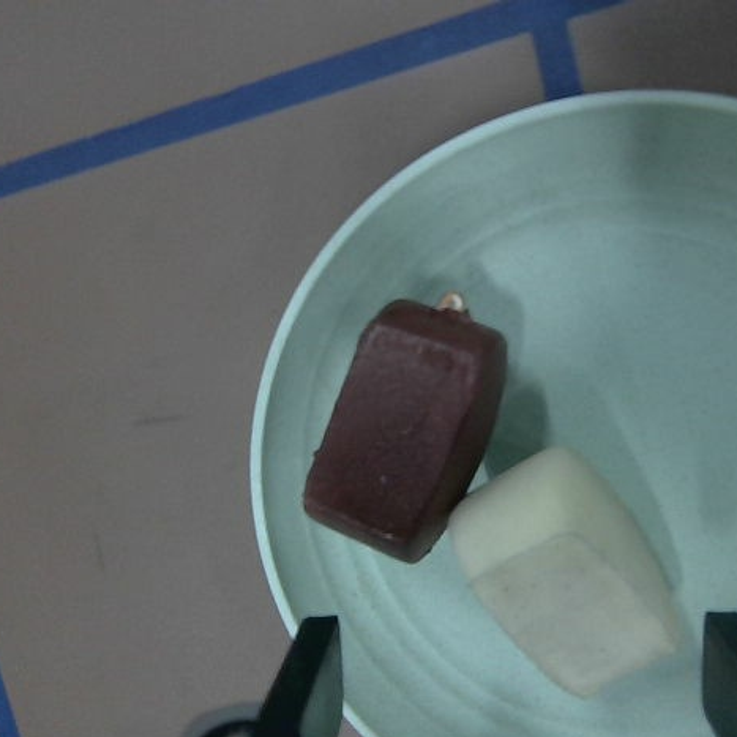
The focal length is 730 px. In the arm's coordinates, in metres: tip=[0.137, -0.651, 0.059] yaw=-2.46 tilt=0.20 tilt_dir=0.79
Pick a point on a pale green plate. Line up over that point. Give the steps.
Pale green plate: at (722, 291)
Going straight down, the gripper lands at: (523, 625)
Gap right in the picture ≈ 0.048 m
Gap up in the picture ≈ 0.077 m
Picture right, in the arm's axes = (cos(yaw), sin(yaw)) = (cos(-2.46), sin(-2.46)) = (-0.777, -0.630)
Picture up, in the arm's axes = (-sin(yaw), cos(yaw)) = (0.630, -0.777)
Move = gap right × picture right + gap up × picture up = 0.048 × (-0.777, -0.630) + 0.077 × (0.630, -0.777) = (0.011, -0.090) m
Target = tip + move = (0.137, -0.651) + (0.011, -0.090) = (0.148, -0.741) m
Distance to move = √(0.011² + (-0.090)²) = 0.091 m
Already lined up (within 0.02 m)? 0.091 ≥ 0.02, so no
